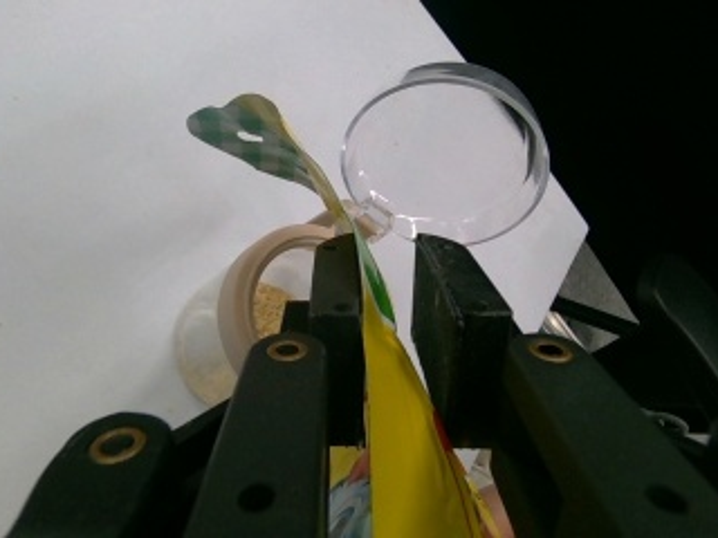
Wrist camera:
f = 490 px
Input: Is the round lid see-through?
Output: Yes, it's clear.
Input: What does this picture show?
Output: A black gripper is beside a yellow and green packet above a white table, with an open clear container with a beige rim and transparent lid holding tan grains.
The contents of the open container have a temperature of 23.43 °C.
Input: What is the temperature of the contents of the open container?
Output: The contents are at 23.43 °C.
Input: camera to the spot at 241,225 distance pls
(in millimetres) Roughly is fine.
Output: 299 mm
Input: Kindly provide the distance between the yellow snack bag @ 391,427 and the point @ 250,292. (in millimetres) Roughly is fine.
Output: 119 mm
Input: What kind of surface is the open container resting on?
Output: It is resting on a plain white tabletop.
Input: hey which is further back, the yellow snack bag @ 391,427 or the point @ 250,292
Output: the point @ 250,292
